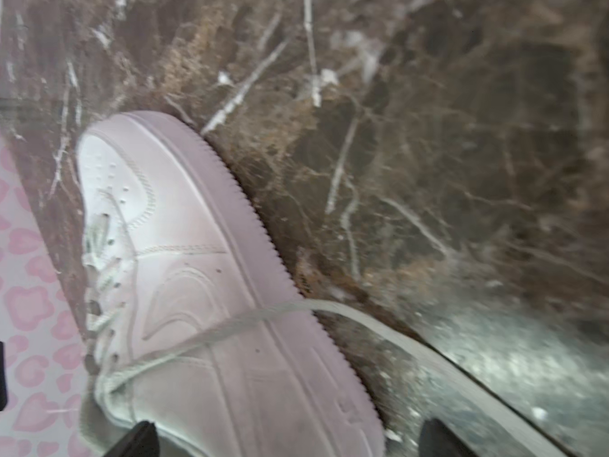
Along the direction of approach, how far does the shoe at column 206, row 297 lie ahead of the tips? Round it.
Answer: 0.06 meters
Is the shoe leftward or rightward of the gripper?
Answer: left
